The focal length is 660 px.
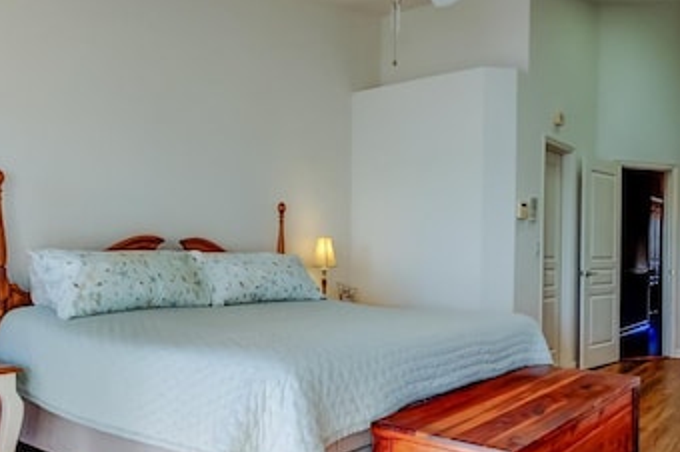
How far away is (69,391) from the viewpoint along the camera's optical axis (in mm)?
2926

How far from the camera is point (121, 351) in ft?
8.89

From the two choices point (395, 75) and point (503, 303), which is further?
point (395, 75)

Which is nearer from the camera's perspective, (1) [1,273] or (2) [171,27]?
(1) [1,273]

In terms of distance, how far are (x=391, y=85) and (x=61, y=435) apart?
11.5 feet

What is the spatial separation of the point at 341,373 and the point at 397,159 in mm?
3056

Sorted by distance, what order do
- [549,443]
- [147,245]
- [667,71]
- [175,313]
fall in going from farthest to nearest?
[667,71], [147,245], [175,313], [549,443]

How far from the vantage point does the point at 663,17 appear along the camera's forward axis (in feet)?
19.5

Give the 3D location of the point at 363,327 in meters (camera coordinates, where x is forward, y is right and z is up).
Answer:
(2.97, 0.11, -0.46)

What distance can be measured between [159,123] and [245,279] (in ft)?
3.84

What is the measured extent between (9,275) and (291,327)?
174 cm

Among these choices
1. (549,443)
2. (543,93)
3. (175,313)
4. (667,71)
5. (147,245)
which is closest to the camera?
(549,443)

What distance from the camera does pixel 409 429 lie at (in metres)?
2.18

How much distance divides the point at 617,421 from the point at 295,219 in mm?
2916

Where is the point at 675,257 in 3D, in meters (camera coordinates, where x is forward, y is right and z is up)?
(6.14, 3.28, -0.30)

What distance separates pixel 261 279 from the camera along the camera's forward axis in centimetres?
409

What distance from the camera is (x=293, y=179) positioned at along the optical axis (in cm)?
504

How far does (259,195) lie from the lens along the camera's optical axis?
15.9ft

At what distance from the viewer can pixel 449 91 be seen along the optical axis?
479cm

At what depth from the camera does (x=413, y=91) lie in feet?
16.5

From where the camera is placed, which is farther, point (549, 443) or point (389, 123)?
point (389, 123)

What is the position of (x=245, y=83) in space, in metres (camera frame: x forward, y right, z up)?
(4.77, -0.66, 1.02)

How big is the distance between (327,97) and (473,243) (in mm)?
1686
